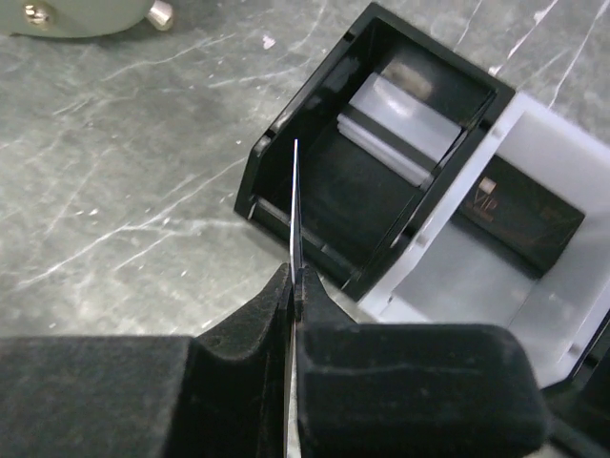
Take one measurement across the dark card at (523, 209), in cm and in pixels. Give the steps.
True size ≈ 5.8 cm
Edges: (501, 244), (540, 185)
Size in the image = √((540 - 501)² + (244 - 185)²) = 71 px
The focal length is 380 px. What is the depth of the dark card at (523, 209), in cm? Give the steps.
Depth = focal length · true size / size in the image = 380 · 5.8 / 71 = 31.0 cm
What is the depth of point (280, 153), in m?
0.279
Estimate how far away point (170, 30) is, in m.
0.357
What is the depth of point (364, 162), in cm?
32.6
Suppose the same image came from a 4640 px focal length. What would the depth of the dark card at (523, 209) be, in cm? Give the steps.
Depth = focal length · true size / size in the image = 4640 · 5.8 / 71 = 379.0 cm
